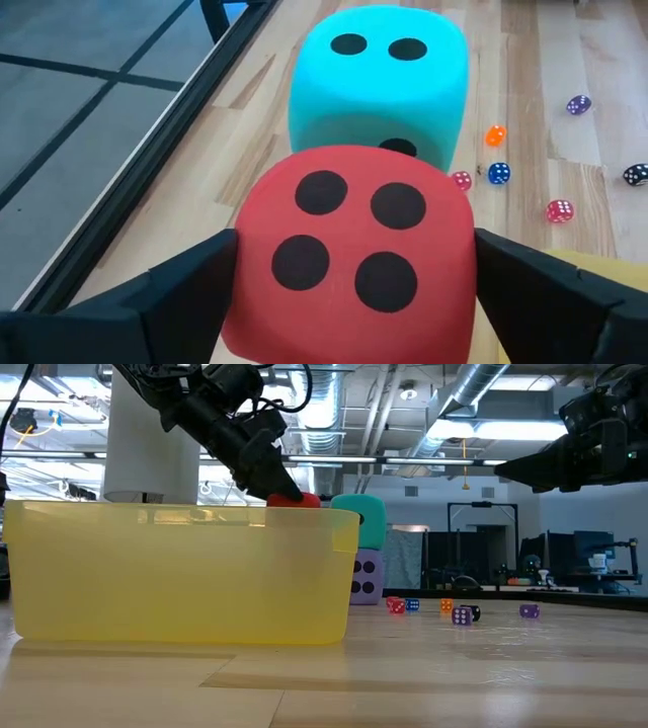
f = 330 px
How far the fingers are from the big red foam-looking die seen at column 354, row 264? My estimate: 2.1 cm.
